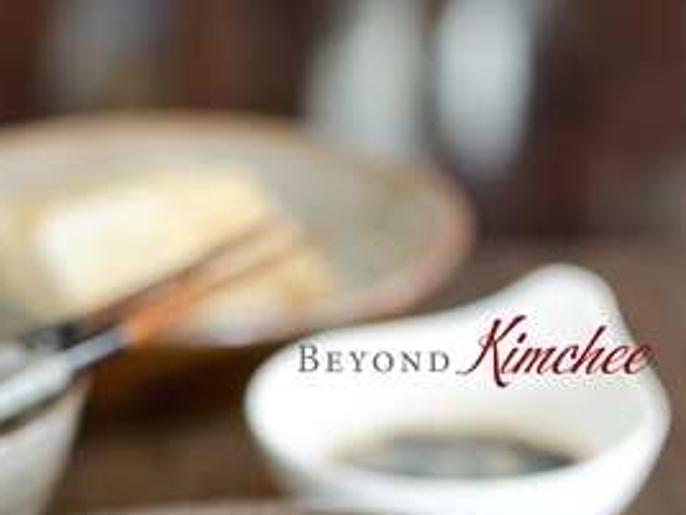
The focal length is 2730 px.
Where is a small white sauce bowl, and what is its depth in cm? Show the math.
Position in the image: (474, 393)
Endpoints: (249, 418), (669, 403)
Span in pixels = √((669 - 249)² + (418 - 403)²) = 420 px
Real span ≈ 10.4 cm
Distance from the camera = focal length · real span / span in pixels = 2730 · 10.4 / 420 = 67.6 cm
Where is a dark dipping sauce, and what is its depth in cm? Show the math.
Position in the image: (454, 457)
Endpoints: (339, 452), (572, 459)
Span in pixels = √((572 - 339)² + (459 - 452)²) = 233 px
Real span ≈ 5.7 cm
Distance from the camera = focal length · real span / span in pixels = 2730 · 5.7 / 233 = 66.8 cm
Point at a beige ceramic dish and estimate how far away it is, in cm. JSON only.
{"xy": [293, 162], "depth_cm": 83.3}
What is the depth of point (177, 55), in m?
1.02
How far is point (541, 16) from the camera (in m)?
1.03
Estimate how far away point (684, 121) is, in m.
0.93
